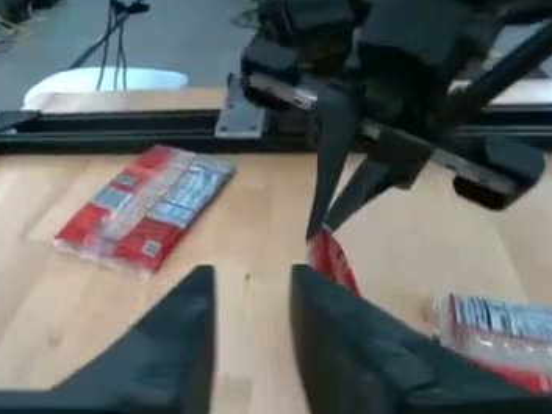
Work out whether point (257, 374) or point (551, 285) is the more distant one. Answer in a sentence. Looking at point (257, 374) and point (551, 285), the one further back is point (551, 285).
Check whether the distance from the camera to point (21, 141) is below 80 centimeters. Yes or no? Yes
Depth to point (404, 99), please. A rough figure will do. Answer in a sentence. The camera is separated from point (404, 99) by 29 centimeters.
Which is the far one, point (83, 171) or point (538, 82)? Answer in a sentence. Measured from the camera, the farther of point (83, 171) and point (538, 82) is point (538, 82).
